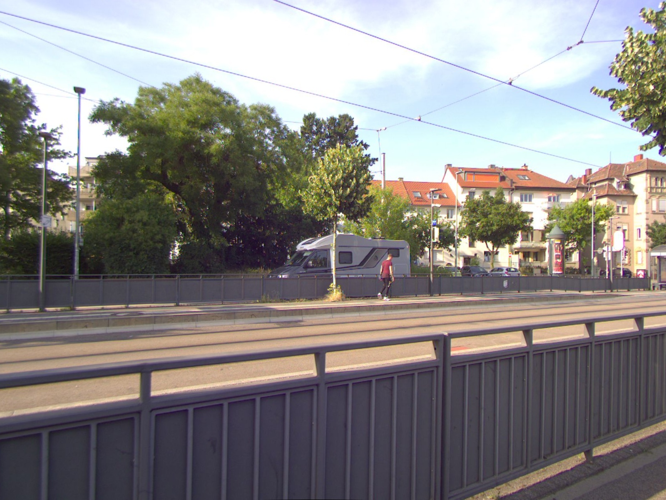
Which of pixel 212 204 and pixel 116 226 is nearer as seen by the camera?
pixel 116 226

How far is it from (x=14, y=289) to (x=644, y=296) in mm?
26193

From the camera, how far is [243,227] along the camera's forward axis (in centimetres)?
2852

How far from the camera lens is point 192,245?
24020 mm

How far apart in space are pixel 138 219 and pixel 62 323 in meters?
10.8

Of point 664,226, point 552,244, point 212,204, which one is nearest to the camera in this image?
point 212,204

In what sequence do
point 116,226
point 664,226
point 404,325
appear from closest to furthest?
1. point 404,325
2. point 116,226
3. point 664,226

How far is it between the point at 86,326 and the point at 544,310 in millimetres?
13897

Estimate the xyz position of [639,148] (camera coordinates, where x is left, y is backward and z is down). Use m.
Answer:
(-5.32, -7.35, -1.68)

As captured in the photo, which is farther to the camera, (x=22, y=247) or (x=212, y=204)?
(x=212, y=204)

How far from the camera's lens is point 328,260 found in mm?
17941

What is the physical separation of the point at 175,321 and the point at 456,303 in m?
9.92

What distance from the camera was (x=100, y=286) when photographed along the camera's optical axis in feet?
37.8

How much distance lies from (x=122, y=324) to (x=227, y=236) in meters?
20.7

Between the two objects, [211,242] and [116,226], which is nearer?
[116,226]

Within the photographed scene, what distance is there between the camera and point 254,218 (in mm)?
30443

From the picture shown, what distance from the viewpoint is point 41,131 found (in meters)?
10.7

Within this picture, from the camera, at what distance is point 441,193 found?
63.9 m

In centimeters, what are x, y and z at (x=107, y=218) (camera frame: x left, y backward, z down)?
(1062, -1888, -140)

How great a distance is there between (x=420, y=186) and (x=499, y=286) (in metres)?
45.5

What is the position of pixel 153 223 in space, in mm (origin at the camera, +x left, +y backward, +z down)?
(8433, -18940, -1214)

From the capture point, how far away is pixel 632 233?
66.1m

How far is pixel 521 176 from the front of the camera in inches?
2571
